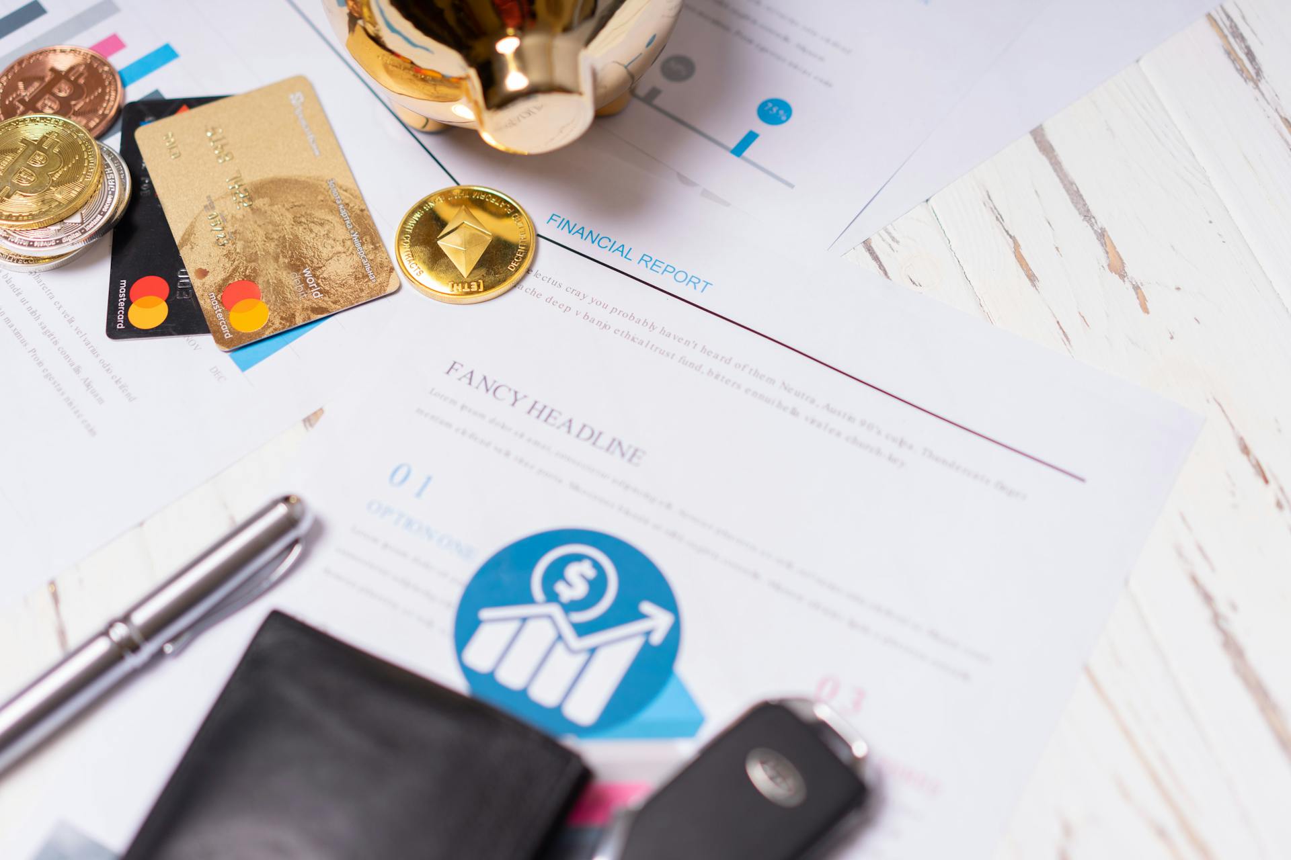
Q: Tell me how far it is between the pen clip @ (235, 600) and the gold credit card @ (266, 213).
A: 11.4 cm.
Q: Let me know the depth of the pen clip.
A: 28.4 cm.
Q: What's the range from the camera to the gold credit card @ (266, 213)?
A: 32.8 cm.
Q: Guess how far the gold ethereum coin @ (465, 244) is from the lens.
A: 32.3 cm.
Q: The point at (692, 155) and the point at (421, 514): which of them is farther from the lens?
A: The point at (692, 155).
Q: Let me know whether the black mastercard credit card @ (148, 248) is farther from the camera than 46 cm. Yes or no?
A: No.
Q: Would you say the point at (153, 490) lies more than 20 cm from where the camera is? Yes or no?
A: Yes.
